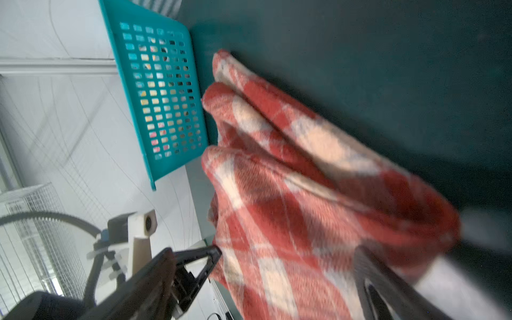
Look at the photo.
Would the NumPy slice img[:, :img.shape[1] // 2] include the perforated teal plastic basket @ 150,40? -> Yes.
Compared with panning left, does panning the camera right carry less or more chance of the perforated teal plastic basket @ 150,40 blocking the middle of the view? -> Less.
